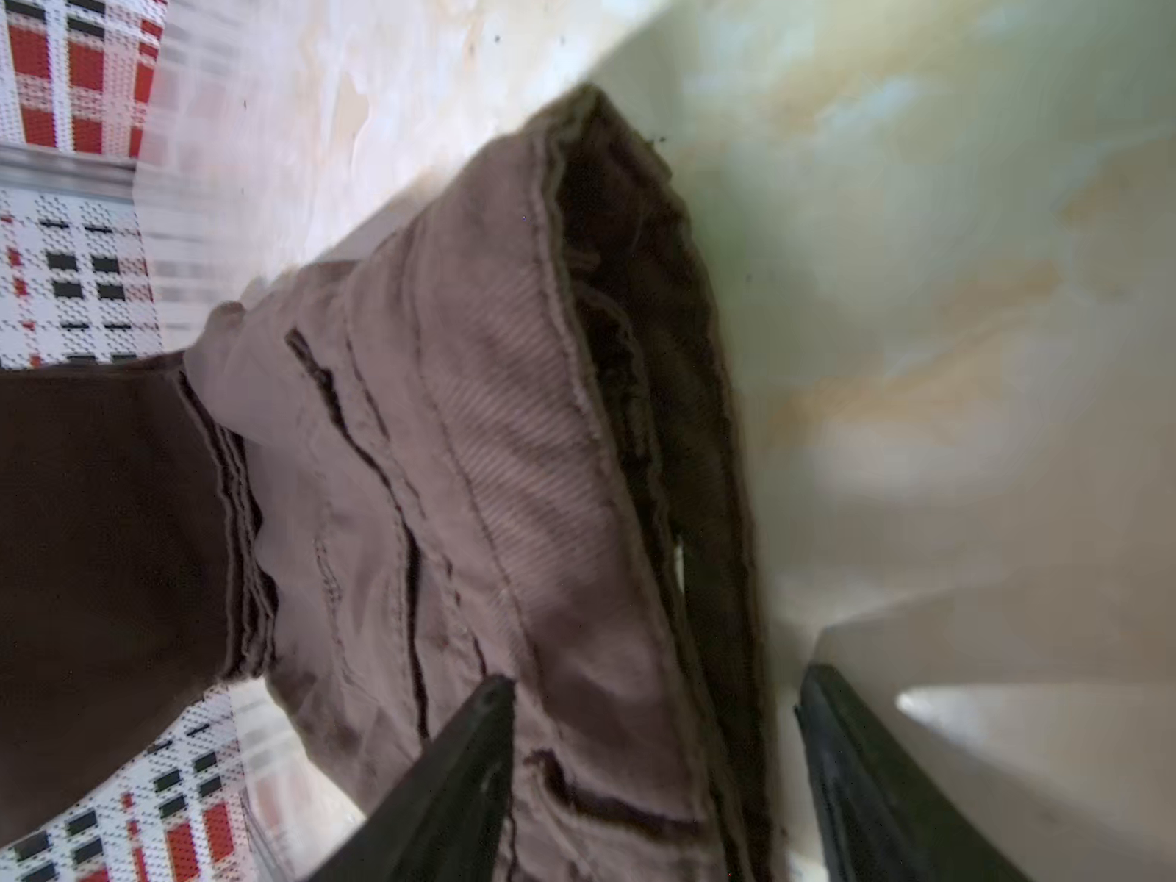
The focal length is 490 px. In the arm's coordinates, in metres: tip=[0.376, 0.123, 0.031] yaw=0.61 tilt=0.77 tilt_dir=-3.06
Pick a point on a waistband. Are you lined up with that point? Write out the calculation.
Waistband: pixel (523, 427)
Spot straight below the gripper: (654, 717)
Offset right in the picture ~ -0.016 m
Offset up in the picture ~ 0.053 m
Picture right, in the arm's axes = (cos(yaw), sin(yaw)) = (cos(0.61), sin(0.61)) = (0.820, 0.573)
Picture up, in the arm's axes = (-sin(yaw), cos(yaw)) = (-0.573, 0.820)
Move = offset right * picture right + offset up * picture up = -0.016 * (0.820, 0.573) + 0.053 * (-0.573, 0.820) = (-0.043, 0.034) m
Goal = tip + move = (0.376, 0.123) + (-0.043, 0.034) = (0.333, 0.157) m
Distance to move = sqrt((-0.043)**2 + 0.034**2) = 0.055 m
Lined up (within 0.02 m)? 0.055 >= 0.02, so no
